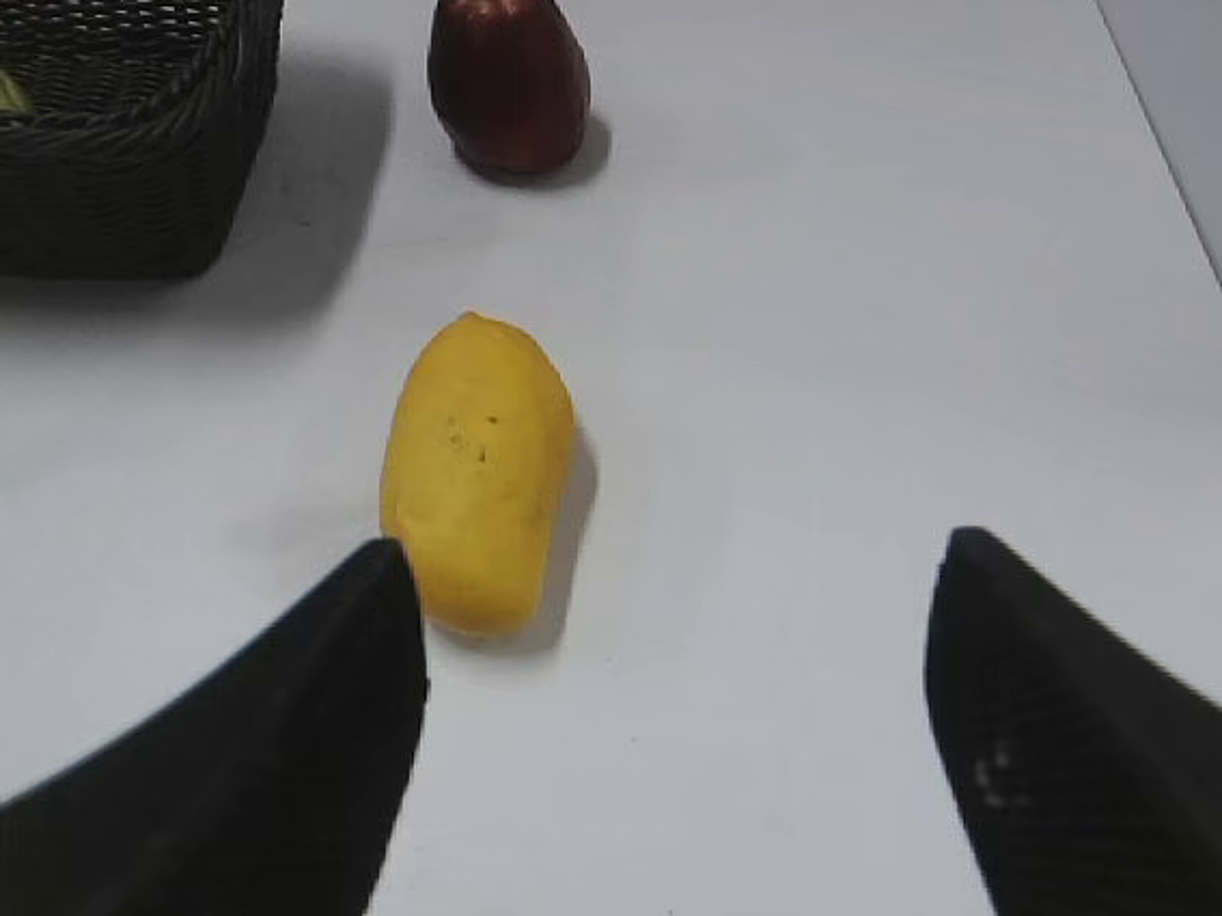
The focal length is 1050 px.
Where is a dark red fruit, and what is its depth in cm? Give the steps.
Pixel: (507, 74)
Edge pixels: (427, 76), (589, 76)
Size in the image = 589 - 427 = 162 px
Physical size: about 7.3 cm
Depth = focal length * physical size / size in the image = 1050 * 7.3 / 162 = 47.3 cm
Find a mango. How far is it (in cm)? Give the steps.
Pixel: (479, 470)
Edge pixels: (442, 628), (510, 325)
Size in the image = sqrt((510 - 442)^2 + (628 - 325)^2) = 311 px
Physical size: about 10.9 cm
Depth = focal length * physical size / size in the image = 1050 * 10.9 / 311 = 36.8 cm
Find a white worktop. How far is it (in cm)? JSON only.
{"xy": [863, 315], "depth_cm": 45.6}
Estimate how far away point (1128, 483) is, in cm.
40.1
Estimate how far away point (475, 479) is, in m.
0.34
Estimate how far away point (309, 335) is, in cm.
44.8
